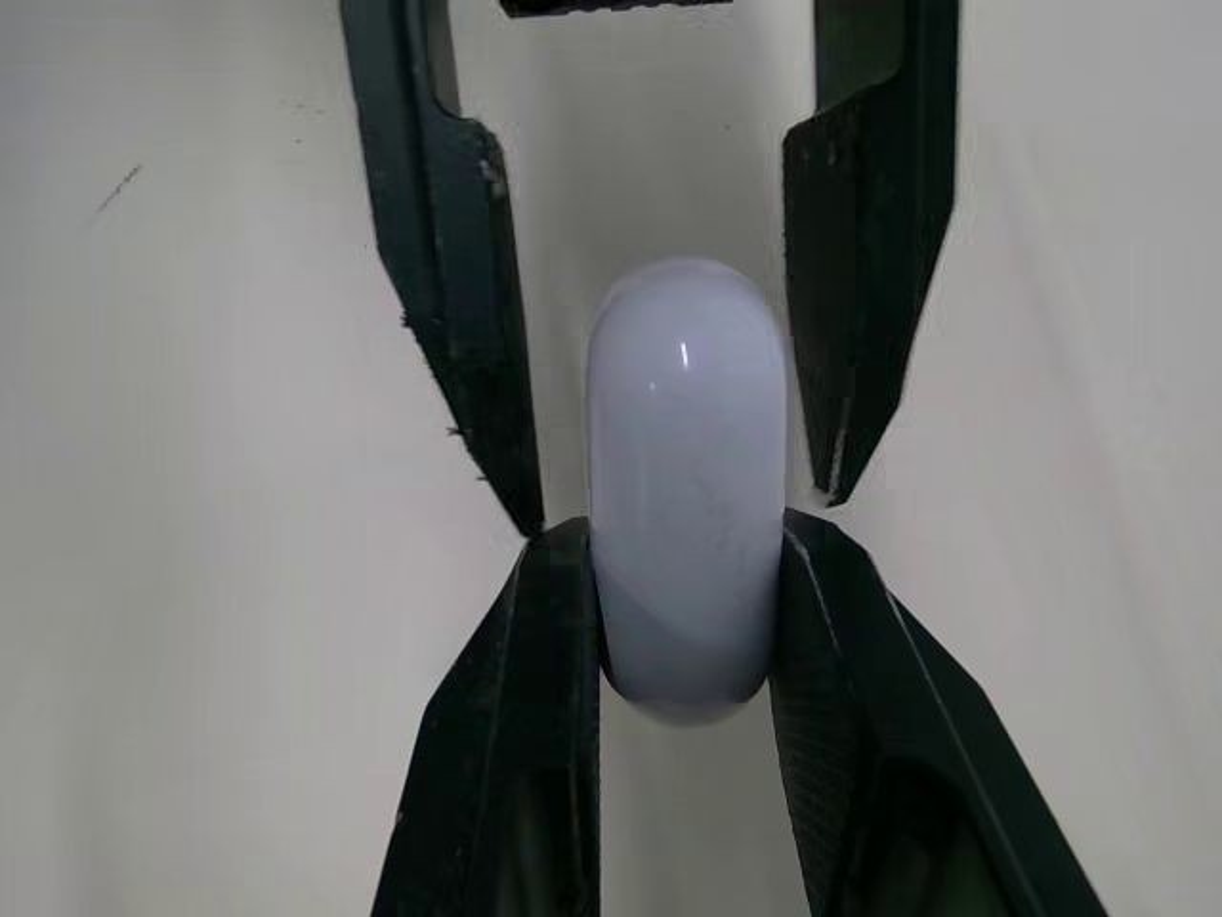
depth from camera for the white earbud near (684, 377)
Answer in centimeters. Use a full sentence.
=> Relative to the camera, the white earbud near (684, 377) sits at a depth of 7cm.
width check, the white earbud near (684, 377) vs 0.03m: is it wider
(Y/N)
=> N
